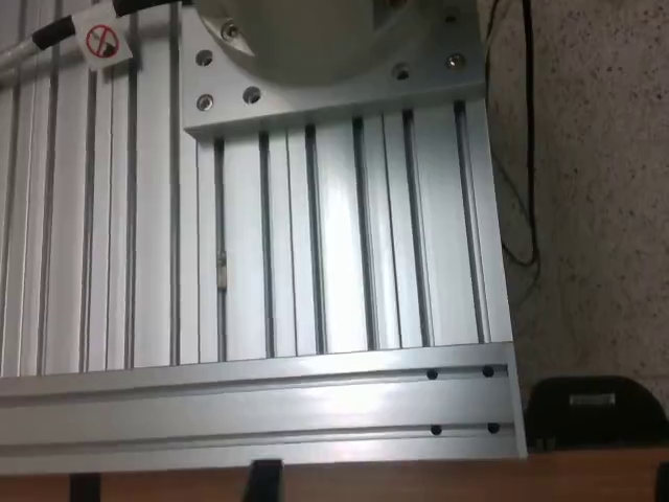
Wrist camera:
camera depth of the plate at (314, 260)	0.37 metres
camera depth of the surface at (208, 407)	0.36 metres
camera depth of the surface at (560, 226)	1.10 metres
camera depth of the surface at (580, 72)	1.13 metres
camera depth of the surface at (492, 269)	0.34 metres
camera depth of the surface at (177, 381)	0.37 metres
